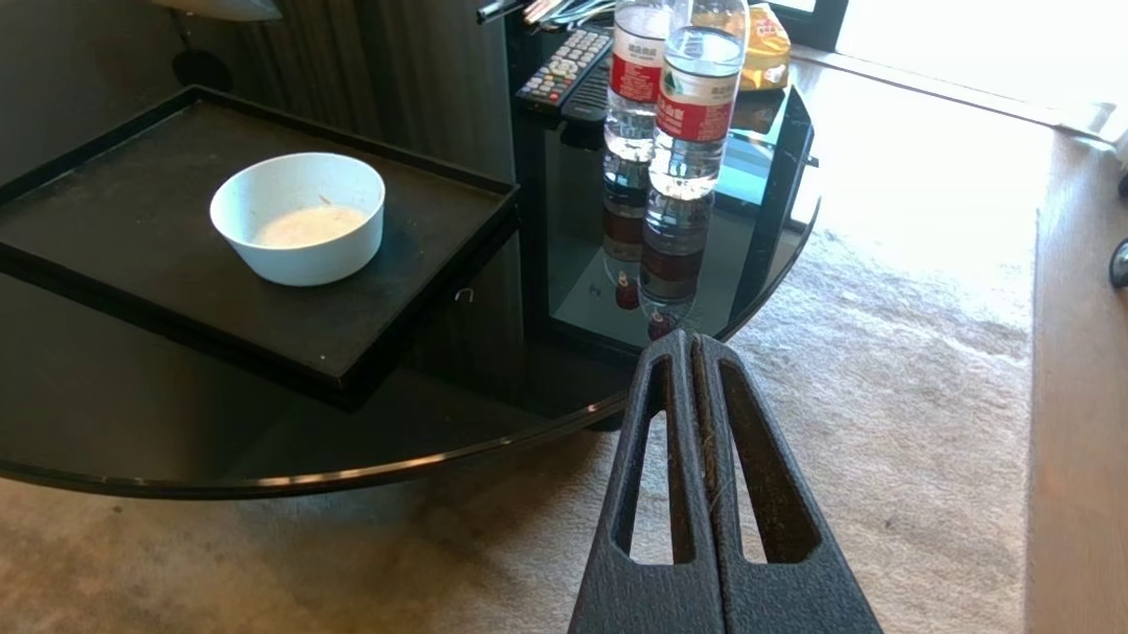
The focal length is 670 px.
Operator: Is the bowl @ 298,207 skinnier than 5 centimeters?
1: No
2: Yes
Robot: 1: No
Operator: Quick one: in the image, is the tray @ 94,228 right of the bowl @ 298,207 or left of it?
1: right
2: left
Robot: 2: left
